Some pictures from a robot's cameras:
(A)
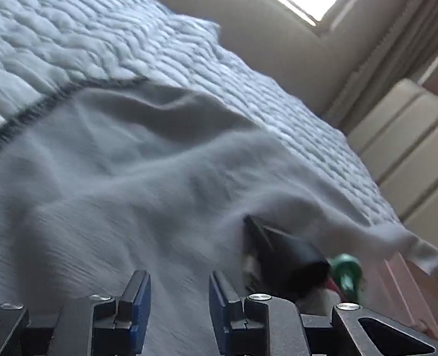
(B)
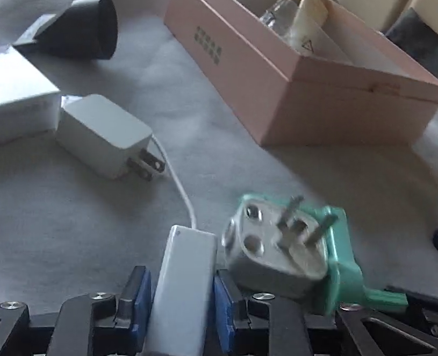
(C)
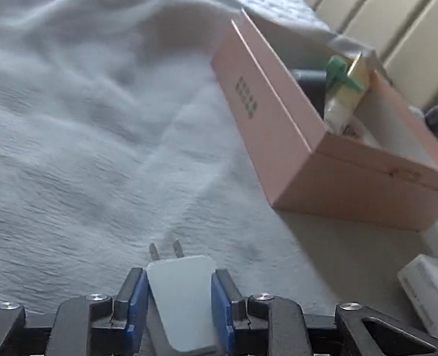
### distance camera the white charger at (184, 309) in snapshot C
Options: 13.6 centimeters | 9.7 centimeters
13.6 centimeters

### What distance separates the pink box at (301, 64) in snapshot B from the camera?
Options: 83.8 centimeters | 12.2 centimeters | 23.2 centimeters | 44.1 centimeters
23.2 centimeters

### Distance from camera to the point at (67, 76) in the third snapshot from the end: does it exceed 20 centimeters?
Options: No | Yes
Yes

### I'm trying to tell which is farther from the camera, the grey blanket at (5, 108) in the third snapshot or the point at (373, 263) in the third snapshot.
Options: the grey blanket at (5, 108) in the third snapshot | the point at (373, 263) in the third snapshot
the point at (373, 263) in the third snapshot

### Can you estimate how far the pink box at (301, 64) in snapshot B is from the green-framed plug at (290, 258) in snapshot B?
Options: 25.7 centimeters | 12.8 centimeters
12.8 centimeters

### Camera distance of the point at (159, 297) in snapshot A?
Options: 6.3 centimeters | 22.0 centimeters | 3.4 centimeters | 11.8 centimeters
22.0 centimeters

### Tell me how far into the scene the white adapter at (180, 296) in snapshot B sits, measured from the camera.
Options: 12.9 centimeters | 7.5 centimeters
12.9 centimeters

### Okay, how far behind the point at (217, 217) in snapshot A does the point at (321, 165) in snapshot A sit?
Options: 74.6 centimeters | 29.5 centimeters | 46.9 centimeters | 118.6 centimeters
46.9 centimeters

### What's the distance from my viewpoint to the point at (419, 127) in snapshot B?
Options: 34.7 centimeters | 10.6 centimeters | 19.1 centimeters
34.7 centimeters

